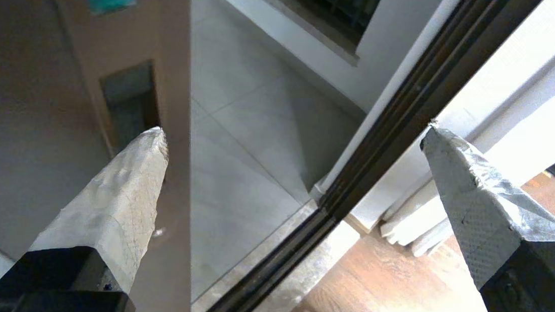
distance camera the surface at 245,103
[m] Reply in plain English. The camera is separated from the surface at 245,103 by 1.568 meters.
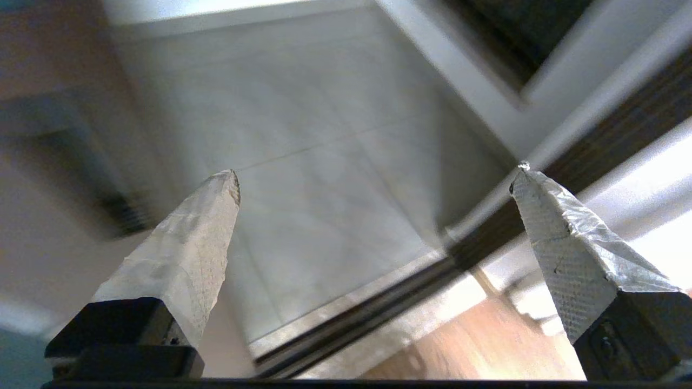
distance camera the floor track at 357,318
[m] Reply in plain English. The camera is separated from the floor track at 357,318 by 1.138 meters.
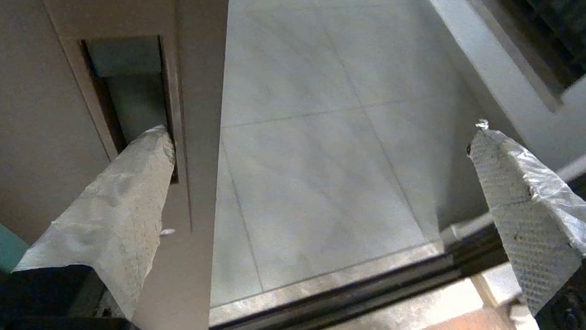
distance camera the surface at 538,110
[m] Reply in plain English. The camera is separated from the surface at 538,110 by 1.450 meters.
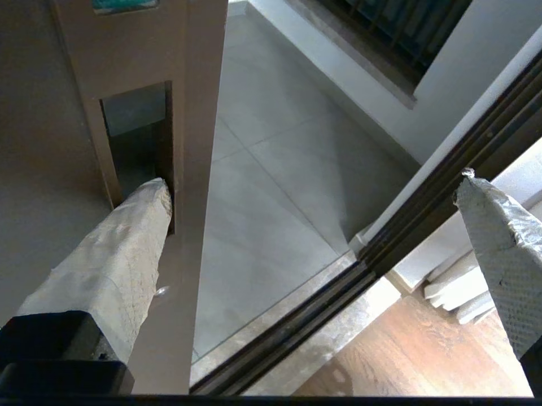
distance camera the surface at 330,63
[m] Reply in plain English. The camera is separated from the surface at 330,63 by 1.747 meters.
